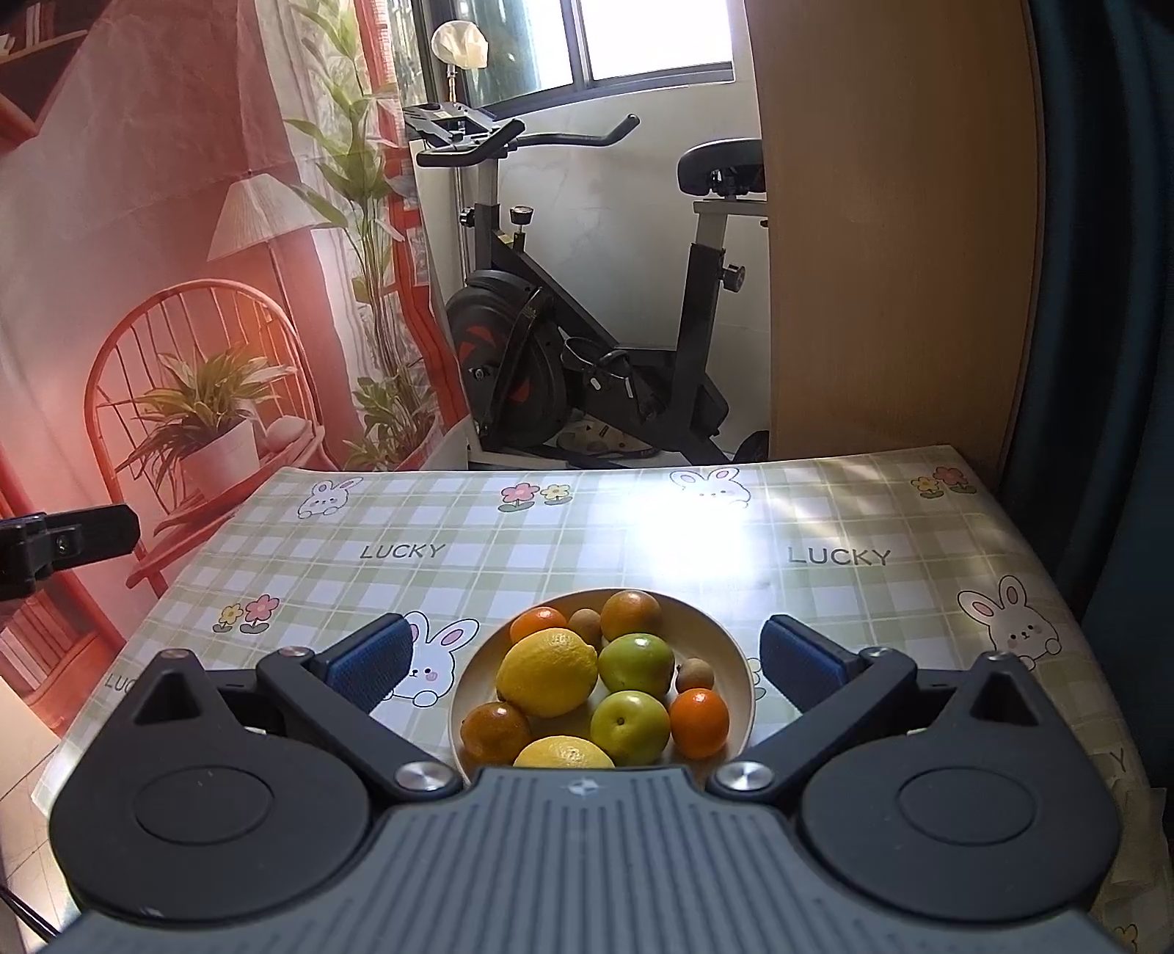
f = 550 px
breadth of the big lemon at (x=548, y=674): 0.057 meters
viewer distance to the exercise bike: 1.298 meters
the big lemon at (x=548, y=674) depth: 0.314 meters
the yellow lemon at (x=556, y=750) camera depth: 0.274 meters
